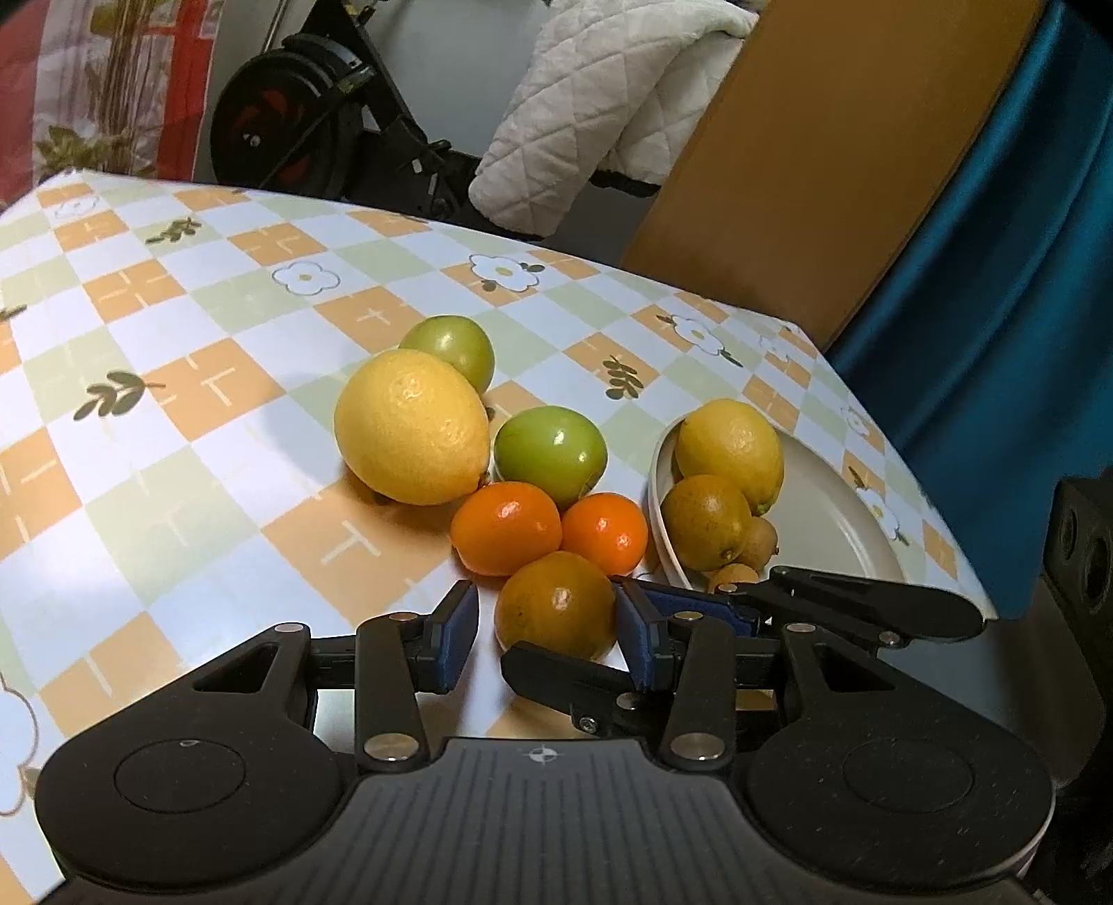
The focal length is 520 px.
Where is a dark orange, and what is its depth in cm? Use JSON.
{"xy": [508, 523], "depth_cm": 18.3}
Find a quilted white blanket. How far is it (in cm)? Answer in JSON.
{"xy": [620, 83], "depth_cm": 58.1}
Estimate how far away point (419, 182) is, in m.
0.88
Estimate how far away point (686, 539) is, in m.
0.22
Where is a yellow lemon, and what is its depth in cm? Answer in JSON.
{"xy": [407, 419], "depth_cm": 17.8}
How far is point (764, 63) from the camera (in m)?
0.43
